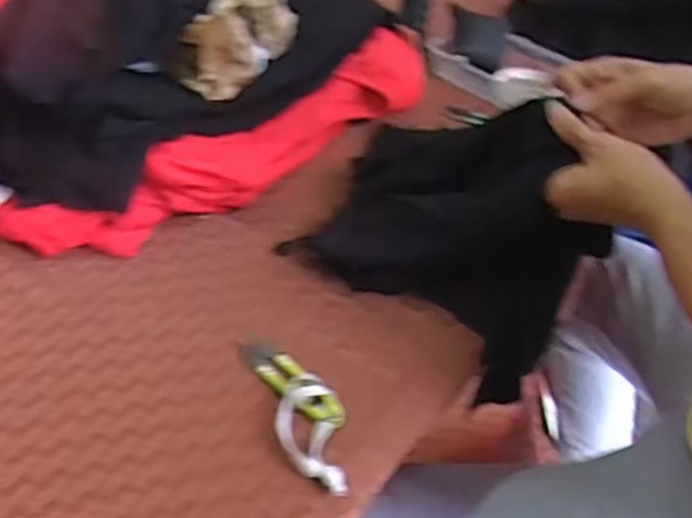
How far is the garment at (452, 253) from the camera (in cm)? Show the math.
Endpoints: (544, 98), (395, 294)
Actual size: about 20.7 cm
Size in the image = sqrt((544 - 395)^2 + (294 - 98)^2) = 246 px
Focal length: about 740 px
Depth = focal length * actual size / size in the image = 740 * 20.7 / 246 = 62.3 cm
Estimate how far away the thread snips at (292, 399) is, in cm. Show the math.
Endpoints: (271, 344), (338, 495)
Actual size: about 10.8 cm
Size in the image = sqrt((338 - 271)^2 + (495 - 344)^2) = 165 px
Depth = focal length * actual size / size in the image = 740 * 10.8 / 165 = 48.4 cm
